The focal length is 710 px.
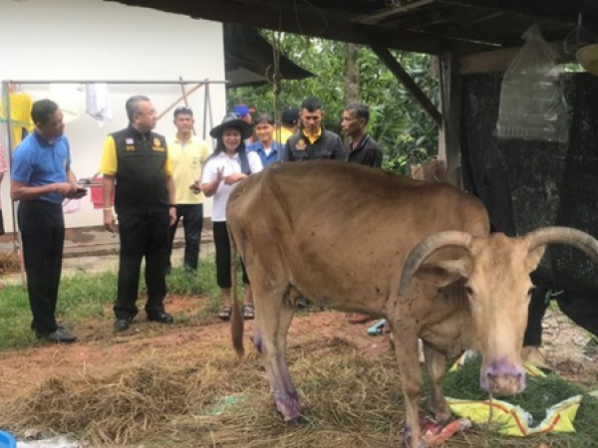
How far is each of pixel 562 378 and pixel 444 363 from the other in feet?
4.16

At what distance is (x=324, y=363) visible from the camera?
17.3ft

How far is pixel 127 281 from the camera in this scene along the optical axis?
6.57 meters

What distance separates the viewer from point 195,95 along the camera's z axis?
36.8ft

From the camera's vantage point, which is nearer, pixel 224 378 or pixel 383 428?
pixel 383 428

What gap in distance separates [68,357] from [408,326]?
3274 millimetres

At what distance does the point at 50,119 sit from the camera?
5967 millimetres

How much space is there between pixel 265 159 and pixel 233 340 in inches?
116

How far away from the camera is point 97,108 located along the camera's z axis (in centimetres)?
1028

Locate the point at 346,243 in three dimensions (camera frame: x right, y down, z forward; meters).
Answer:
(0.28, 0.11, 4.15)

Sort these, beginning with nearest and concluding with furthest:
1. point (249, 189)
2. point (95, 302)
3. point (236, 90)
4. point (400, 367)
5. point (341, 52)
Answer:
point (400, 367) → point (249, 189) → point (95, 302) → point (341, 52) → point (236, 90)

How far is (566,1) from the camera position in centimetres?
441

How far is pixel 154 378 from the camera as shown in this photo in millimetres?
4736

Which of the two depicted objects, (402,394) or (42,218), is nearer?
(402,394)

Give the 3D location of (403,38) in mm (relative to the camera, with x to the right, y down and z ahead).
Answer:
(816, -1461, 5608)

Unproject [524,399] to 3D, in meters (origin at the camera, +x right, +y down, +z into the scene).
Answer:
(1.41, 1.10, 4.51)

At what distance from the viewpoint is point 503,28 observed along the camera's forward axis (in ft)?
18.1

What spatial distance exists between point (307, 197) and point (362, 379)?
1.40 m

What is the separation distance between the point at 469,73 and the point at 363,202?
219 centimetres

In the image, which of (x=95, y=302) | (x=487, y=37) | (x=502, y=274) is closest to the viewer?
(x=502, y=274)

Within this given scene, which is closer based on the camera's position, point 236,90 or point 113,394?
point 113,394

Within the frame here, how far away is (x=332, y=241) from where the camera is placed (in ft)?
13.8

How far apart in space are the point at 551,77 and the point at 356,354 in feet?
8.01
